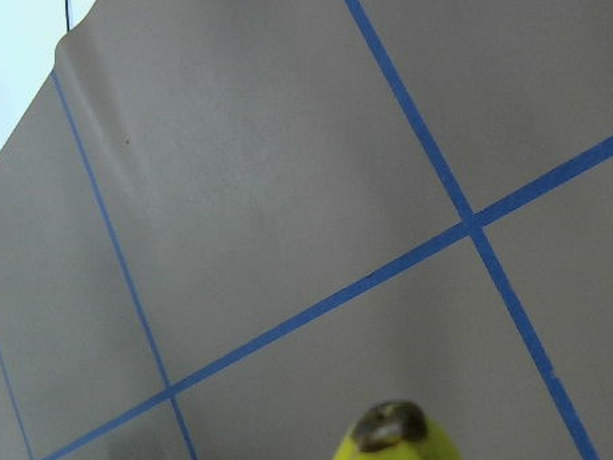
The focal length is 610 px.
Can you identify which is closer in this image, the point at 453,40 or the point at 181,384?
the point at 453,40

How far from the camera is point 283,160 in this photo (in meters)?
0.50

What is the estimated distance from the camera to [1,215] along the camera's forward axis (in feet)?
2.92

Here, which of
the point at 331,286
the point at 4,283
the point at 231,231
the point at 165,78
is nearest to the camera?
the point at 331,286

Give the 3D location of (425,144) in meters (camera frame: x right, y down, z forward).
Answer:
(0.080, -0.057, 0.405)

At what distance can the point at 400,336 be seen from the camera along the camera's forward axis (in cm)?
44.1

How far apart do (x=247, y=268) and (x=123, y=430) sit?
31.2 cm

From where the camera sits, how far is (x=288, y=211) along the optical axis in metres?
0.50

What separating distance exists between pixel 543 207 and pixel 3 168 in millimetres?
758

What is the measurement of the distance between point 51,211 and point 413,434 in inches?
28.89

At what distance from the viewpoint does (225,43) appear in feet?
1.73

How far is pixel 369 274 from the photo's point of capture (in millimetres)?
453

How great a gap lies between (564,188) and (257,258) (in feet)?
0.89

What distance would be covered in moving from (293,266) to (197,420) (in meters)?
0.22

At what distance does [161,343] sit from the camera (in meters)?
0.65

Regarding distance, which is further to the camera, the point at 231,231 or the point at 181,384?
the point at 181,384

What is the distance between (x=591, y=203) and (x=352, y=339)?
0.21m

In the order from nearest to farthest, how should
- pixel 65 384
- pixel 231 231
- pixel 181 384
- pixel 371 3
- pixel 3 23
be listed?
pixel 371 3, pixel 231 231, pixel 181 384, pixel 65 384, pixel 3 23

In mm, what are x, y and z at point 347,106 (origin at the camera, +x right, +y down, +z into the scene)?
(30, -91, 446)

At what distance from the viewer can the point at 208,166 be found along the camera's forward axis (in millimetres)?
564

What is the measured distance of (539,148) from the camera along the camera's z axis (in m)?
0.35

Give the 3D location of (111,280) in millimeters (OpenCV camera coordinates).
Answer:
(-218, 56, 708)

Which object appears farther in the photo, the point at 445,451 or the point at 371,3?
the point at 371,3
